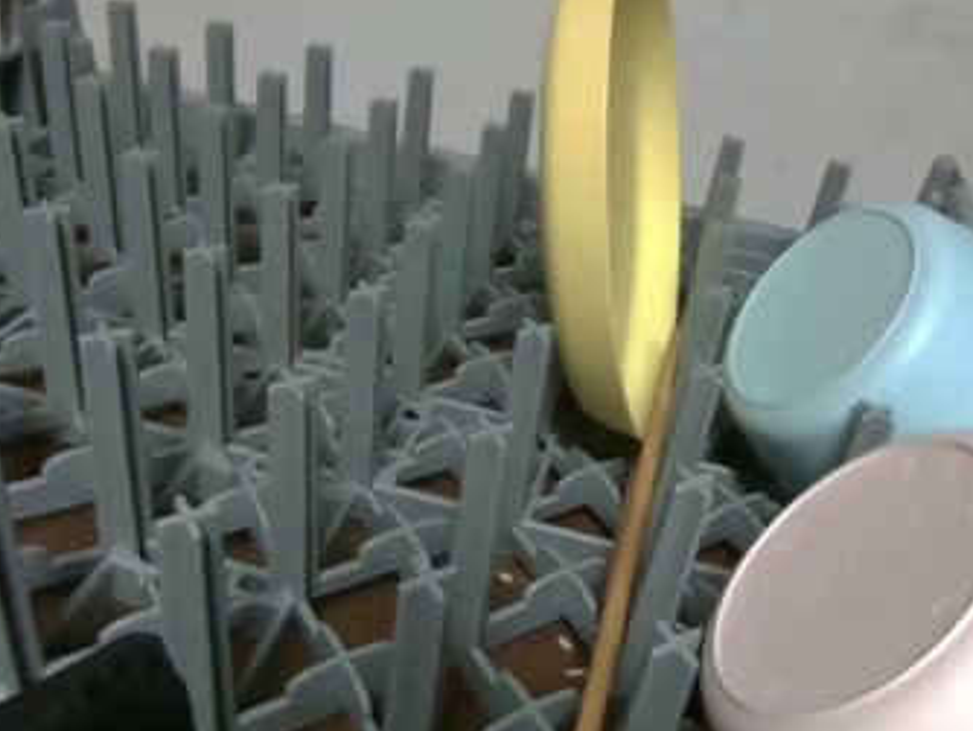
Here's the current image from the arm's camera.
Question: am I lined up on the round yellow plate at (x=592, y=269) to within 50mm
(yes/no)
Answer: yes

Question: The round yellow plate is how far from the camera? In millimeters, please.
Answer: 264mm

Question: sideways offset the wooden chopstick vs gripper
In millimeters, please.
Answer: 15mm right

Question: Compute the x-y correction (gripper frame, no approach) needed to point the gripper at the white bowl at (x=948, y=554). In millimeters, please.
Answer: 76mm right, 53mm down

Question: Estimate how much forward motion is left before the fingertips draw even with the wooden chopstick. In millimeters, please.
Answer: 178mm

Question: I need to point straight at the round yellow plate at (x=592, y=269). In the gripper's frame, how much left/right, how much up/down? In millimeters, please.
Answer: 1mm right, 23mm down

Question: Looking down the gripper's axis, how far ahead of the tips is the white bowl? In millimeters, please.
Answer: 90mm

